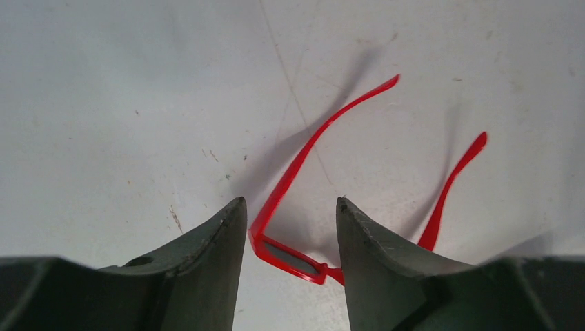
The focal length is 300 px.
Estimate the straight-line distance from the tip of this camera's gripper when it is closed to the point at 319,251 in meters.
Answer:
0.113

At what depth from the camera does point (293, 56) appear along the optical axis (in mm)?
190

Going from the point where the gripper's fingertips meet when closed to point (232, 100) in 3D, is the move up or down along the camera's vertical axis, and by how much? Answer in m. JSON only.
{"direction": "up", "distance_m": 0.061}

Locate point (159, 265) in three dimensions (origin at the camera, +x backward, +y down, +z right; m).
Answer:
(-0.066, 0.022, -0.030)

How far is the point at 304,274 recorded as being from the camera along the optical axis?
21.1cm

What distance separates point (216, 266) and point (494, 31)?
9.55 inches

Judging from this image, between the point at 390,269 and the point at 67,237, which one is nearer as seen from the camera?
the point at 390,269

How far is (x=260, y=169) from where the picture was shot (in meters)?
0.212

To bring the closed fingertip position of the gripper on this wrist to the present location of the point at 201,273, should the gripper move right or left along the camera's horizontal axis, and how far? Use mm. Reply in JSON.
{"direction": "left", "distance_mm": 22}

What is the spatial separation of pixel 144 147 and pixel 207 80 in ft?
0.195

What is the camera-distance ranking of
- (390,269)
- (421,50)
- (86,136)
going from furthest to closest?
(421,50), (86,136), (390,269)

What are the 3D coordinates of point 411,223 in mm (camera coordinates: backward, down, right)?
(-256, 49, 102)

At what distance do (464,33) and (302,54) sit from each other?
11.8 centimetres

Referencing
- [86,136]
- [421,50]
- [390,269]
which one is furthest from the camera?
[421,50]

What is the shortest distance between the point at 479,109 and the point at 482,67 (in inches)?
1.26

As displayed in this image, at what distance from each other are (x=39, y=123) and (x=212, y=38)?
0.371 ft

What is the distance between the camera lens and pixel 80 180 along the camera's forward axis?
0.617 ft

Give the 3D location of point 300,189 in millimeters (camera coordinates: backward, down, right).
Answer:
(-224, 17, 5)

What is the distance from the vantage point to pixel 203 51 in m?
0.178

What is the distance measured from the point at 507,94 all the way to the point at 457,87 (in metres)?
0.046

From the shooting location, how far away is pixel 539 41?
220mm

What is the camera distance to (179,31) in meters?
0.171

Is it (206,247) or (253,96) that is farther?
(253,96)

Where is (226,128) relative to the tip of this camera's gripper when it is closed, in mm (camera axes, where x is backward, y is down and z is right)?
(-47, -43, -43)

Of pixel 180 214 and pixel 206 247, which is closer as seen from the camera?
pixel 206 247

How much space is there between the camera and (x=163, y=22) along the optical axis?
168 millimetres

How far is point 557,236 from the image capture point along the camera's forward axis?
0.301 meters
